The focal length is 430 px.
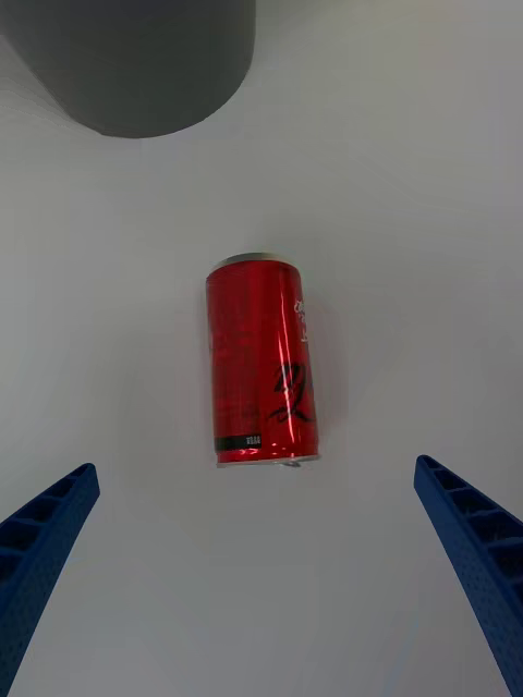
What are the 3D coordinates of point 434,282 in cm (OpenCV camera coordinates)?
(10.4, -4.1, 25.5)

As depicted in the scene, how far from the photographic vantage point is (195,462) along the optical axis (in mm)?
238

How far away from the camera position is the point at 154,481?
0.236 metres

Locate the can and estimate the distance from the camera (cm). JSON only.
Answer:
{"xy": [262, 365], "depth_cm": 20.1}

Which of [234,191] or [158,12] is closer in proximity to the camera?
[158,12]

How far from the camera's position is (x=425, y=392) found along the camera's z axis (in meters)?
0.240

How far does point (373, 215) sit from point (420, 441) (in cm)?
14.0

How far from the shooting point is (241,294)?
0.690 feet

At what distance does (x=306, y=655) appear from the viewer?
0.213 meters

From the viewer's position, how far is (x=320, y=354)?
0.818 feet

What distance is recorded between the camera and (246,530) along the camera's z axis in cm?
22.8

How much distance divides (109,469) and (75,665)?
9.7 cm

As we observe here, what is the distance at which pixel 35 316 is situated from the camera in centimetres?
26.4

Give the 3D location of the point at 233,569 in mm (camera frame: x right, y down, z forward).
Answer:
(-14, 115, 224)

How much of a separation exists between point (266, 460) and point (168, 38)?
8.86 inches

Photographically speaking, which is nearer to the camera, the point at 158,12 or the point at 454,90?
the point at 158,12

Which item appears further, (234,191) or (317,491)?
(234,191)

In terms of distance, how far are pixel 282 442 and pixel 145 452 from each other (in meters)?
0.090
